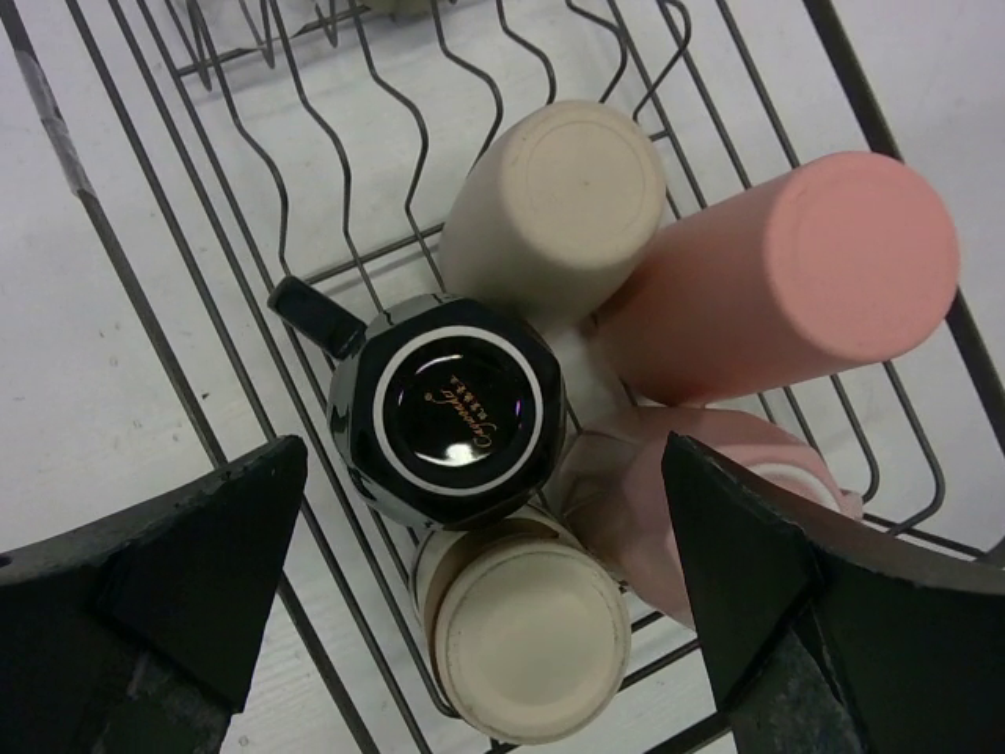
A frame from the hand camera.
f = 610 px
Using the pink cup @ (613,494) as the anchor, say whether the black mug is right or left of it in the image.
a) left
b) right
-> a)
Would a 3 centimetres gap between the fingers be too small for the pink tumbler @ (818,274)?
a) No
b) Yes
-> b)
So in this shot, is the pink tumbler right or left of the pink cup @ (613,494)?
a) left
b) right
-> b)
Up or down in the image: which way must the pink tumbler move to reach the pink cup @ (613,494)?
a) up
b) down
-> b)
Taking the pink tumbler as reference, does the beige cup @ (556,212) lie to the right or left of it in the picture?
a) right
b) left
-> b)
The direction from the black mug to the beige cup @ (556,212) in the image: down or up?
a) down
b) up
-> b)
